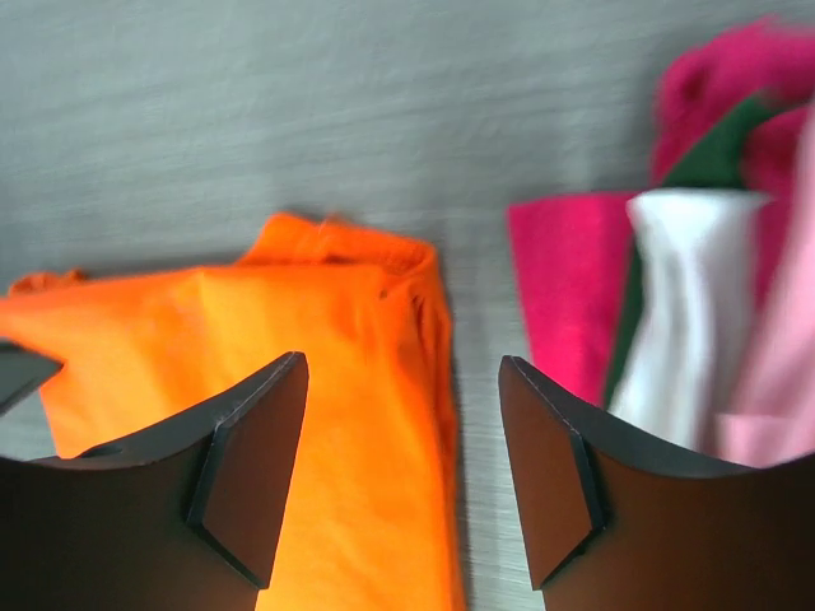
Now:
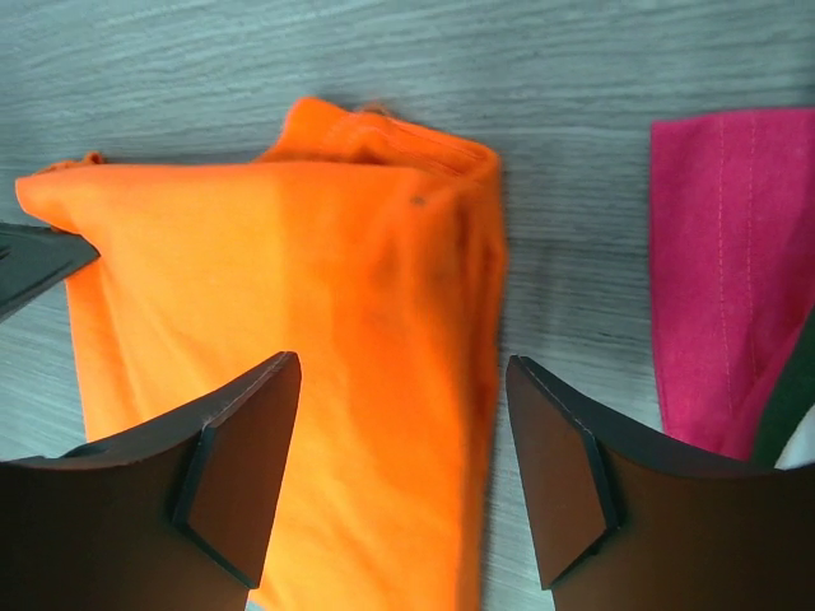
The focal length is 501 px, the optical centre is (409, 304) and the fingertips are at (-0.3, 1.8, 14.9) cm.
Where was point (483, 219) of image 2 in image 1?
[428, 300]
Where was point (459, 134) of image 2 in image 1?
[404, 234]
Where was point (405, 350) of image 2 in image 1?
[383, 412]
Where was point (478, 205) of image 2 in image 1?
[427, 290]
